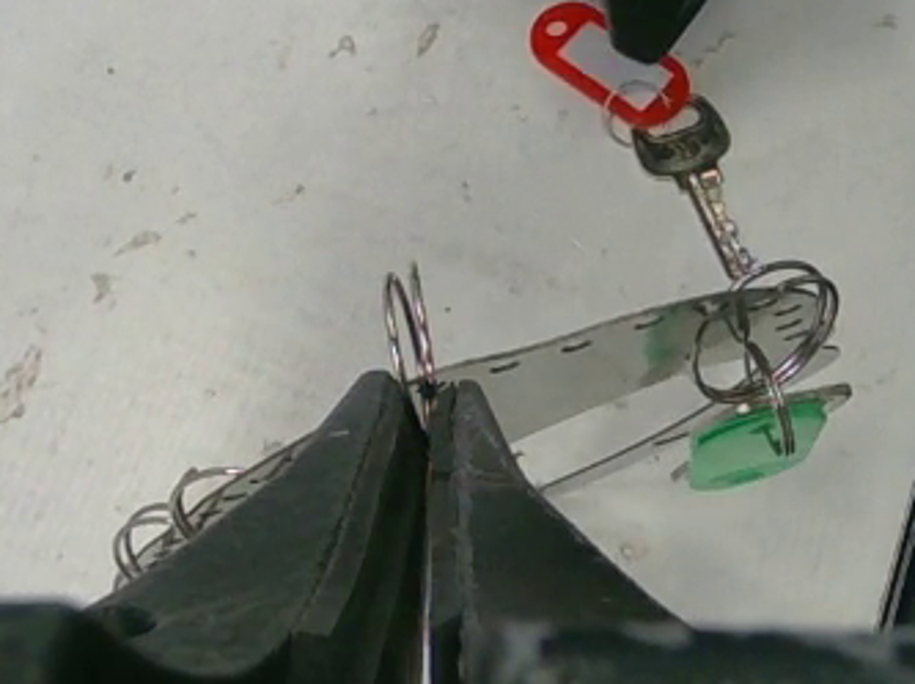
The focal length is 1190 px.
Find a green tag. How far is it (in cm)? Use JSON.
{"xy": [735, 449], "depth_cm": 28.8}
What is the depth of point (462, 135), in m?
0.326
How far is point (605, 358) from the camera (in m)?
0.286
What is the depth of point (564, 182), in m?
0.318
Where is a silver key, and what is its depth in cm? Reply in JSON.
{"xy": [680, 152], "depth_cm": 31.5}
